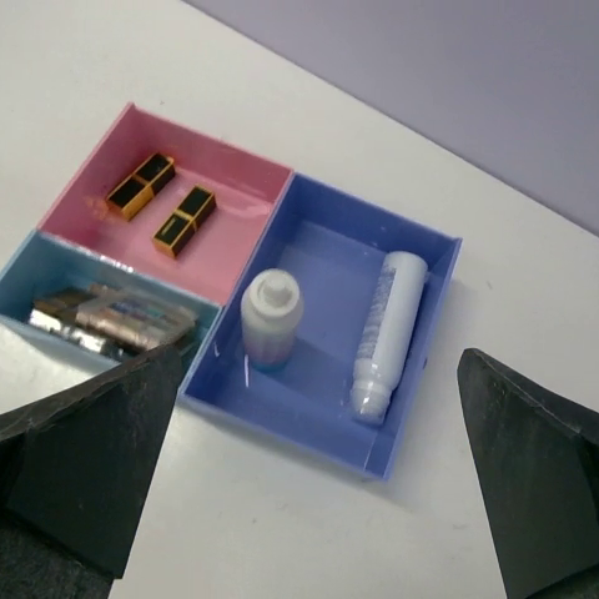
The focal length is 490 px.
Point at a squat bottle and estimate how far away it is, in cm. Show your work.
Position in the image: (268, 318)
Edges: (241, 318), (301, 318)
Span in pixels = 301 − 241 = 60 px
True span ≈ 4.1 cm
Distance from the camera = focal length × true span ÷ span in pixels = 490 × 4.1 ÷ 60 = 33.5 cm
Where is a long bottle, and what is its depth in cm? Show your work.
Position in the image: (383, 327)
Edges: (364, 420), (409, 253)
Span in pixels = √((409 − 364)² + (420 − 253)²) = 173 px
True span ≈ 16.0 cm
Distance from the camera = focal length × true span ÷ span in pixels = 490 × 16.0 ÷ 173 = 45.3 cm
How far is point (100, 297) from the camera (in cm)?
40.7
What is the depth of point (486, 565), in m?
0.416
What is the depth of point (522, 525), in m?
0.098
